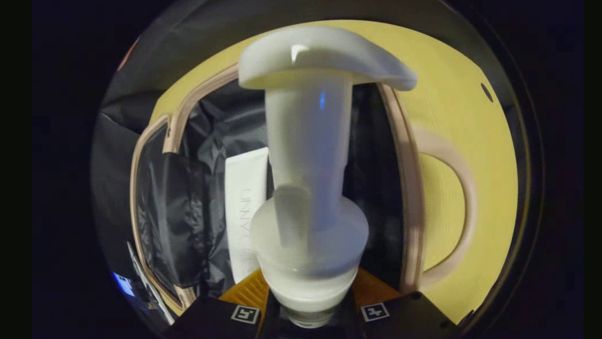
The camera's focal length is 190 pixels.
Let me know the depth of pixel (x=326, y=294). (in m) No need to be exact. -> around 0.06 meters
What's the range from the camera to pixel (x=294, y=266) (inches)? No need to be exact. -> around 2 inches
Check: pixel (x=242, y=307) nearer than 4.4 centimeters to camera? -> no
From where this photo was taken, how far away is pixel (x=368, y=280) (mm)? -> around 85 millimeters
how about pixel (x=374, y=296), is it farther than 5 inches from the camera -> no
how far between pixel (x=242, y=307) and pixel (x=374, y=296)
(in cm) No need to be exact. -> around 6 centimeters
